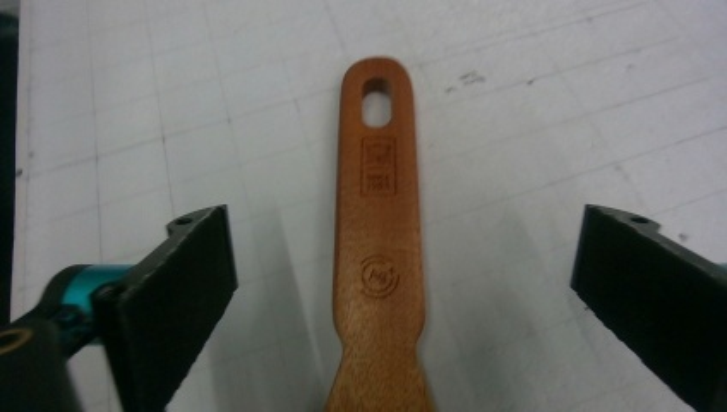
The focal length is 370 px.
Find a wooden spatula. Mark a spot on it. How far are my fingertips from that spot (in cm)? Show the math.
Where the fingertips would meet: pixel (392, 227), depth ~ 11.2 cm
Wooden spatula: pixel (379, 383), depth ~ 9.0 cm
Ahead = object depth - fingertip depth = 9.0 - 11.2 = -2.2 cm
Right of the fingertips ~ -0.5 cm
Down from the fingertips ~ 3.7 cm
Distance = sqrt(ahead**2 + right**2 + down**2) = sqrt((-2.2)**2 + (-0.5)**2 + 3.7**2) = 4.3 cm
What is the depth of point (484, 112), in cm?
12.8
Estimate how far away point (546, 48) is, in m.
0.137
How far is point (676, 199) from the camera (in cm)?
11.4
